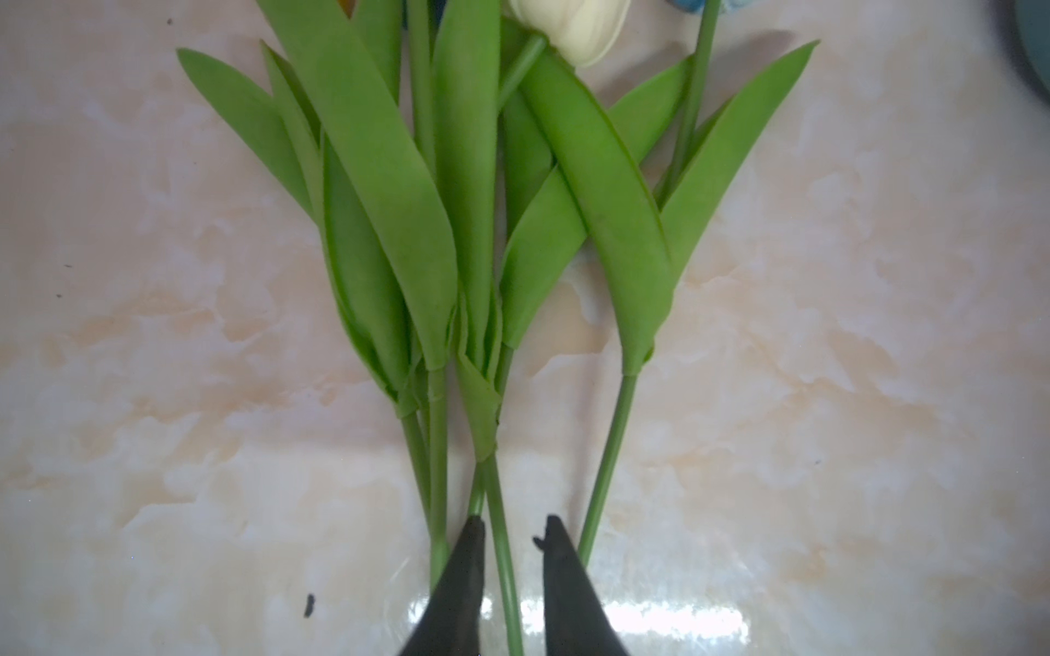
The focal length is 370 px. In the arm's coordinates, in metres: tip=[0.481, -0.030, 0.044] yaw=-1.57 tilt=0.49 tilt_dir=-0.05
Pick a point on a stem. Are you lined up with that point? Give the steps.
Stem: pixel (610, 466)
Where the gripper would land: (505, 488)
Error right in the image ≈ 0.037 m
Error up in the image ≈ 0.006 m
Image right, in the arm's axes = (cos(yaw), sin(yaw)) = (cos(-1.57), sin(-1.57)) = (0.001, -1.000)
Image up, in the arm's axes = (-sin(yaw), cos(yaw)) = (1.000, 0.001)
Move = error right * image right + error up * image up = 0.037 * (0.001, -1.000) + 0.006 * (1.000, 0.001) = (0.006, -0.037) m
New position = tip + move = (0.481, -0.030) + (0.006, -0.037) = (0.487, -0.067) m
Distance to move = sqrt(0.006^2 + (-0.037)^2) = 0.037 m
Lined up (within 0.02 m)? 0.037 >= 0.02, so no
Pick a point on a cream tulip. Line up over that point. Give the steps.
Cream tulip: pixel (581, 25)
Where the gripper would land: (505, 488)
Error right in the image ≈ 0.020 m
Error up in the image ≈ 0.125 m
Image right, in the arm's axes = (cos(yaw), sin(yaw)) = (cos(-1.57), sin(-1.57)) = (0.001, -1.000)
Image up, in the arm's axes = (-sin(yaw), cos(yaw)) = (1.000, 0.001)
Move = error right * image right + error up * image up = 0.020 * (0.001, -1.000) + 0.125 * (1.000, 0.001) = (0.125, -0.020) m
New position = tip + move = (0.481, -0.030) + (0.125, -0.020) = (0.606, -0.050) m
Distance to move = sqrt(0.125^2 + (-0.020)^2) = 0.127 m
Already lined up (within 0.02 m)? 0.127 >= 0.02, so no
